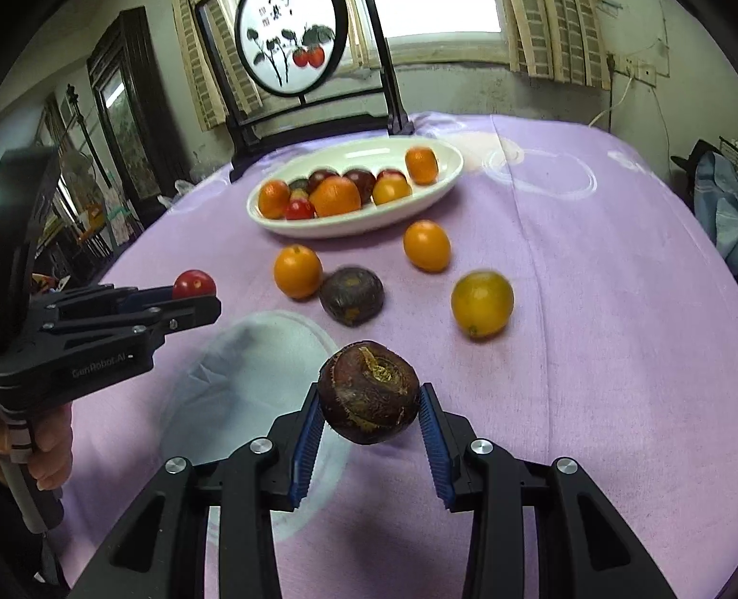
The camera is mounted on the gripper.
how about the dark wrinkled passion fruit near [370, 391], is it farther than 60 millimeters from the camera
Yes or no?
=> Yes
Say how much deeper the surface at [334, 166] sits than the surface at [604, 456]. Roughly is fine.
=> 302 millimeters
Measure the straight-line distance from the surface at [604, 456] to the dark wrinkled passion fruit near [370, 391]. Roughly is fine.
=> 127 millimeters
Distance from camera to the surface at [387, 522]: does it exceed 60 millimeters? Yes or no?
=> Yes
